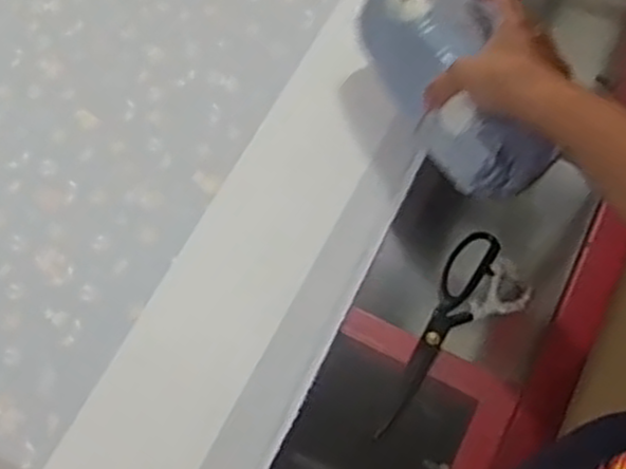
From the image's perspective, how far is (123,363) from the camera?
0.722 meters

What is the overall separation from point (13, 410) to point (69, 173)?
0.248m

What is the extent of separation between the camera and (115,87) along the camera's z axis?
83.7 centimetres

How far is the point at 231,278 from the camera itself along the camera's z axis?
0.764 m

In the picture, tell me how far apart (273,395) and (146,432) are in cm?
12.3

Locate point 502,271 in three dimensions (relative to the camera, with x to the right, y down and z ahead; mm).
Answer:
(179, 36, 748)

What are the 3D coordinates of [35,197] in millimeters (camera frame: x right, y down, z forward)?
(-285, -39, 780)

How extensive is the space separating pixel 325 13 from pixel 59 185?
35.1 centimetres

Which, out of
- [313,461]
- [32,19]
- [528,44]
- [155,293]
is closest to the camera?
[528,44]

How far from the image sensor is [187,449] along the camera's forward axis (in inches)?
27.80

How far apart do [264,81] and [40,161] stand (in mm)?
253

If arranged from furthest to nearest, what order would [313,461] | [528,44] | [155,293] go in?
[313,461] > [155,293] > [528,44]

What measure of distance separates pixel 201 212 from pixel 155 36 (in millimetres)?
224

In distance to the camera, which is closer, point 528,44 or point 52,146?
point 528,44

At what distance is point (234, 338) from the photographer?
748 millimetres

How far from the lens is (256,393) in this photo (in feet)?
2.398

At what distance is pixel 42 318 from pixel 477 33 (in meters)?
0.490

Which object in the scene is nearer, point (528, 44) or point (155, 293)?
point (528, 44)

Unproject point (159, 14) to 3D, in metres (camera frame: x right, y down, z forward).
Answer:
(-0.174, -0.250, 0.873)

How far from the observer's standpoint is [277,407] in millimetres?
727

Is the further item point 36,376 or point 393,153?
point 393,153

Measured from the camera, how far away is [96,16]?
2.874 feet

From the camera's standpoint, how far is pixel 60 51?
33.70 inches
